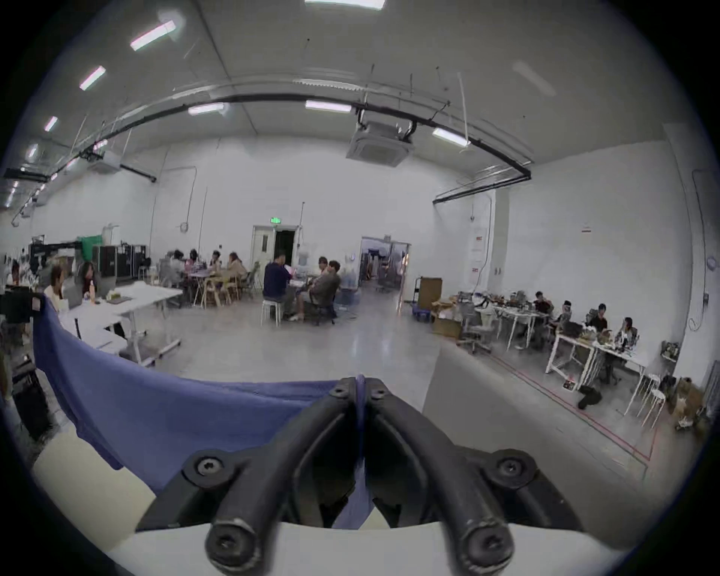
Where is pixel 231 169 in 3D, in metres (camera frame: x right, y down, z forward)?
(-4.213, -3.903, 5.494)

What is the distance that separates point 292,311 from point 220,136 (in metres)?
6.85

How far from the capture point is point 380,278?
7.34m

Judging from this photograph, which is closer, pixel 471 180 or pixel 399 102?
pixel 399 102

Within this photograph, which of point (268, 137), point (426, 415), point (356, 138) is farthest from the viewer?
point (268, 137)

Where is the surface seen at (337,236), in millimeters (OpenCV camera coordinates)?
(-705, -1603, 6501)

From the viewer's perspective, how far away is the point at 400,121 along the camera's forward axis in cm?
426.5

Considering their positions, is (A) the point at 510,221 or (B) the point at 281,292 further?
(A) the point at 510,221

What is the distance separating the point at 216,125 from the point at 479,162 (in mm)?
8586

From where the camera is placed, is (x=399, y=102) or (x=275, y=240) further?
(x=275, y=240)

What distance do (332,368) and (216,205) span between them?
6479 mm

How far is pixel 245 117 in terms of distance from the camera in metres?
4.18

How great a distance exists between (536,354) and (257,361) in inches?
200.85

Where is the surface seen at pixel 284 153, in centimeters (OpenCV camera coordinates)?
(-243.4, -437.6, 574.6)

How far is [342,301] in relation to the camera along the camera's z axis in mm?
5814

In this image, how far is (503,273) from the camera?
632.4 cm

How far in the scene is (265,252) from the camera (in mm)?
6174

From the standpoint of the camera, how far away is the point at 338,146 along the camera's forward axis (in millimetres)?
6001

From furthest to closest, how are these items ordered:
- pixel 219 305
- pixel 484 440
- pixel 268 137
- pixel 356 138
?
pixel 268 137 > pixel 219 305 > pixel 356 138 > pixel 484 440

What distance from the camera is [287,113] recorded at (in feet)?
14.40

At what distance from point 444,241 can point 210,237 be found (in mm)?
8024

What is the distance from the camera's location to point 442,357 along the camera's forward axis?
982 mm

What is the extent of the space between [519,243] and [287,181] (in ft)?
25.53
